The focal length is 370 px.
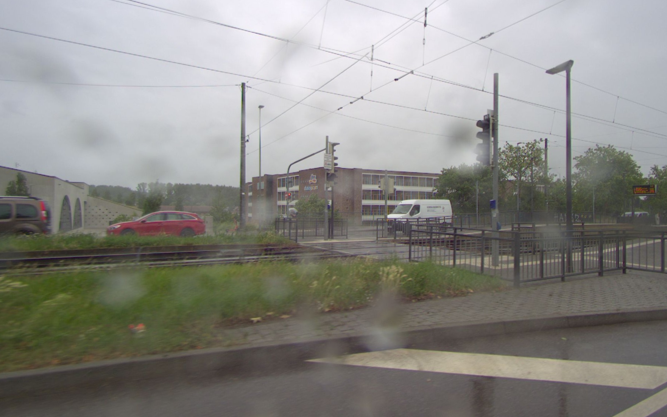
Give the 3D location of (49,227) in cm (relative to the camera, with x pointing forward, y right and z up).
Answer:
(1390, -1043, -67)

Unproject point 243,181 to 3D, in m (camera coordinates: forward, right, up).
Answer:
(31.43, -7.54, 2.16)

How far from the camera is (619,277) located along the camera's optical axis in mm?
7246

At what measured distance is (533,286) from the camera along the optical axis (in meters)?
6.39

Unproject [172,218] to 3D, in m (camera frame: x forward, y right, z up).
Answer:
(18.92, -8.11, -0.47)

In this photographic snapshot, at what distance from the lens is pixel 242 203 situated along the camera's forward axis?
3134cm

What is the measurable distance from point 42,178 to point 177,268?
89.4 metres

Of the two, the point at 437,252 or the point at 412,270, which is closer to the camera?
the point at 412,270

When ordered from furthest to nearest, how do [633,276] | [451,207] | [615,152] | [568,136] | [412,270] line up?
1. [615,152]
2. [451,207]
3. [568,136]
4. [633,276]
5. [412,270]

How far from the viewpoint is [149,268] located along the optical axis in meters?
6.18

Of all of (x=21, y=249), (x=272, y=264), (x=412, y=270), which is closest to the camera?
(x=412, y=270)

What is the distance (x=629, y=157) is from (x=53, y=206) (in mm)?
69301

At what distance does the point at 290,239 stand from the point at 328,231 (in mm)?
3036

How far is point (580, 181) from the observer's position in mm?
59747

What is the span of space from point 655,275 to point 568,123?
3.57m

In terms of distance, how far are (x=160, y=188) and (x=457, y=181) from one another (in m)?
33.6

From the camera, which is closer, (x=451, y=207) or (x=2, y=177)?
(x=451, y=207)

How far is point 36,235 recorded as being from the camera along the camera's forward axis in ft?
37.8

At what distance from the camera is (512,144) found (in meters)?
51.0

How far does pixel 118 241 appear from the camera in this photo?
38.4 feet

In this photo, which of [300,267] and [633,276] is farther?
[633,276]

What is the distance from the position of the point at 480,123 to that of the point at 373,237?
27.4 feet

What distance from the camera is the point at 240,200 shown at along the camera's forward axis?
31265 millimetres
